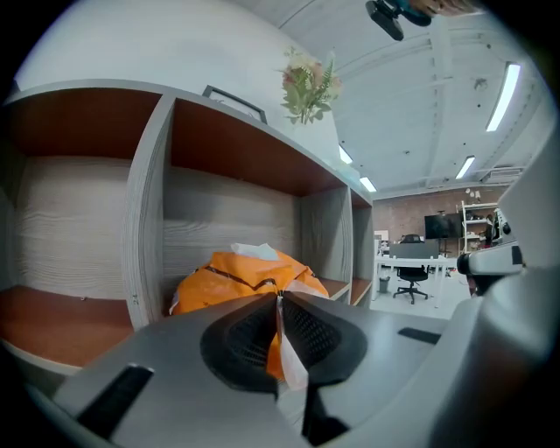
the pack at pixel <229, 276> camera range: 11.2 centimeters.
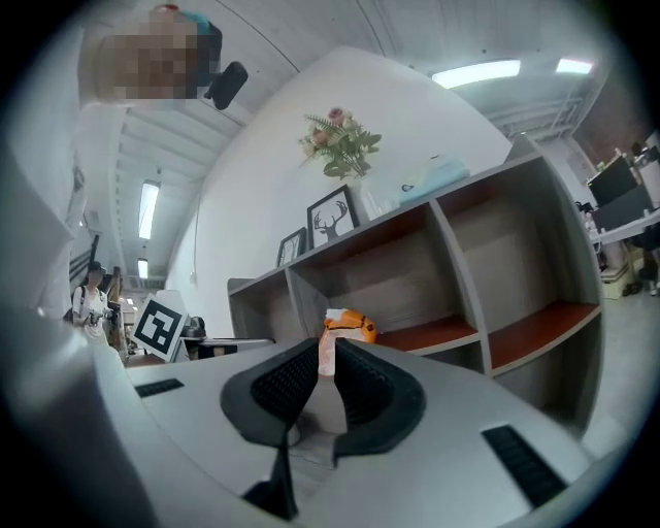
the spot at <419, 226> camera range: 29.9 centimeters.
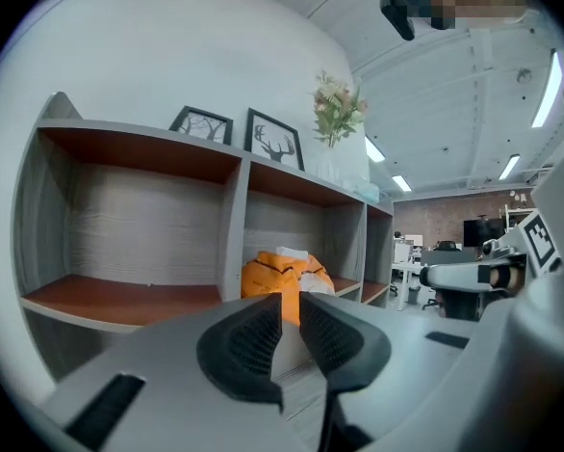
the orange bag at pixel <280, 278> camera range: 20.9 centimeters.
